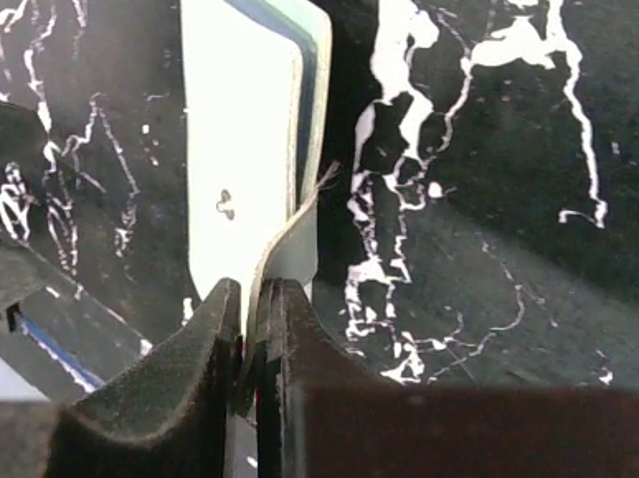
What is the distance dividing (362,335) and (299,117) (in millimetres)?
95

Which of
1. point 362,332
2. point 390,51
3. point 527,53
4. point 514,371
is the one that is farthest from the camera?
point 362,332

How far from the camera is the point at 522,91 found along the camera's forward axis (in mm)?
155

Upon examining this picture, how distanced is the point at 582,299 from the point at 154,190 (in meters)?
0.163

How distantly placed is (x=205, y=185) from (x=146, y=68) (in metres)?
0.071

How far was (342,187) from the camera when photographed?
0.199 metres

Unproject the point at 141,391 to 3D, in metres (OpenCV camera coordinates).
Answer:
(-0.022, 0.019, 0.080)

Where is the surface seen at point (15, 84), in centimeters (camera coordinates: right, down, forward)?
(-13.9, -7.0, 28.7)

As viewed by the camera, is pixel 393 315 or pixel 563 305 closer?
pixel 563 305

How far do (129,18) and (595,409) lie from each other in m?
0.223

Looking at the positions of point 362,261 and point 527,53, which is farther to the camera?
point 362,261

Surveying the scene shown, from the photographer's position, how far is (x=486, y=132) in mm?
165

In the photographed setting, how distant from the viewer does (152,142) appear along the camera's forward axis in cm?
24.5

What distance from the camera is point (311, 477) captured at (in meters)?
0.040

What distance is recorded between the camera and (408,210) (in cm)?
18.9

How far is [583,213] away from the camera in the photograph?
0.521 ft

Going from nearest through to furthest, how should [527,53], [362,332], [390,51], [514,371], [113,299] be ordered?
[527,53]
[390,51]
[514,371]
[362,332]
[113,299]

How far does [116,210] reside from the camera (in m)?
0.279

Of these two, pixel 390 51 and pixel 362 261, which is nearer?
pixel 390 51

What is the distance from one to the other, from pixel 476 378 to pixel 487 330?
0.062 ft

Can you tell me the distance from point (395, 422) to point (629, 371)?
156 millimetres

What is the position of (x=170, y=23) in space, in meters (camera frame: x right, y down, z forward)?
(-0.050, -0.072, 0.213)

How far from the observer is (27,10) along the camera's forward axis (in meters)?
0.258
